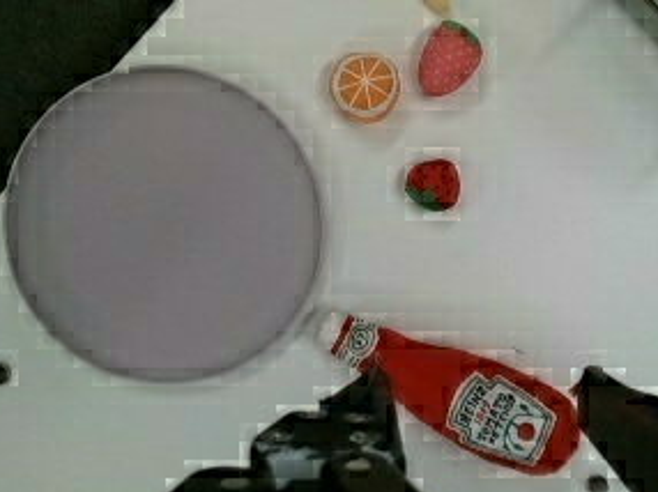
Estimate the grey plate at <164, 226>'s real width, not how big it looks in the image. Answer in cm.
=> about 24 centimeters
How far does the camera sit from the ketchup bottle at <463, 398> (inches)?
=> about 21 inches
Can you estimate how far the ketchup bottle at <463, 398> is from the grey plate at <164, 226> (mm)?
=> about 267 millimeters
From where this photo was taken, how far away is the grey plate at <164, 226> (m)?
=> about 0.56 meters
